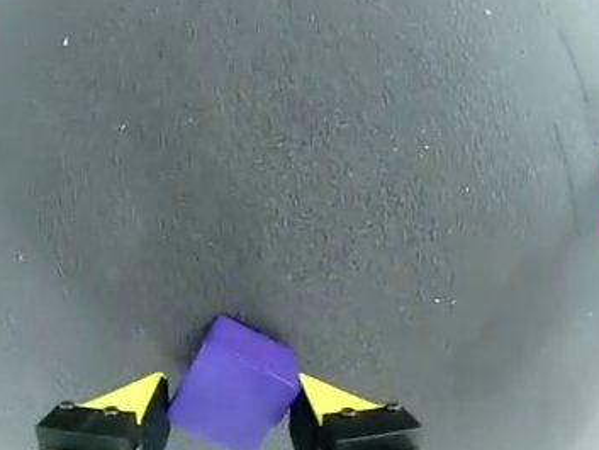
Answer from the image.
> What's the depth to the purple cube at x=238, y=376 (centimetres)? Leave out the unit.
9.1
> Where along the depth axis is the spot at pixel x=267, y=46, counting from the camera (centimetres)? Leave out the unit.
10.8
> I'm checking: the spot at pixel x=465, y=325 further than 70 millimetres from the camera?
yes
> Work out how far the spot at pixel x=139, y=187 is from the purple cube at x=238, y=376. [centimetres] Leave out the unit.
6.7
